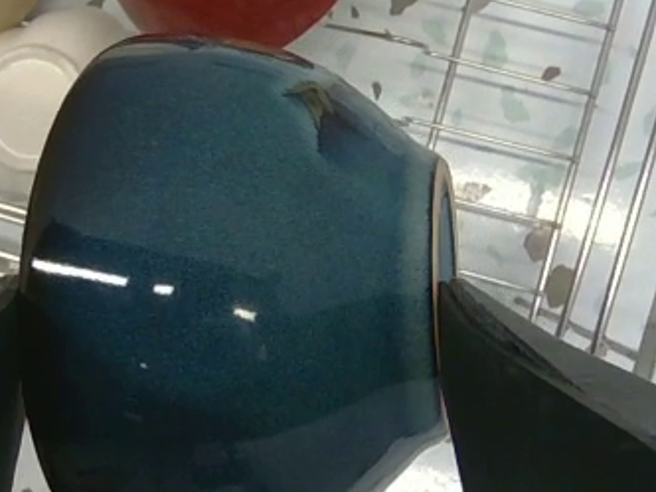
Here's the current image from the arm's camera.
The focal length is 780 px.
Estimate the real-world distance between the dark teal glazed ceramic bowl at (238,378) and the surface at (504,135). Round it.
Answer: 28cm
camera distance: the surface at (481,97) less than the dark teal glazed ceramic bowl at (238,378)? Return a boolean.
Answer: False
In this picture, how far from the camera is the surface at (487,307)? Round it.
Answer: 13cm
am i right that the surface at (504,135) is further from camera than the surface at (299,74)
Return a boolean.
Answer: True
how far is it the surface at (481,97) to the surface at (332,204)
Round it.
Answer: 26cm
